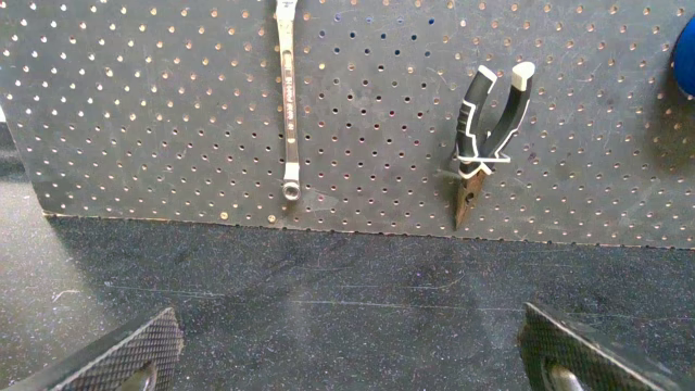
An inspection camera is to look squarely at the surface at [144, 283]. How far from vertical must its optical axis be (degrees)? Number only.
0
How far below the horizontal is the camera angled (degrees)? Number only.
30
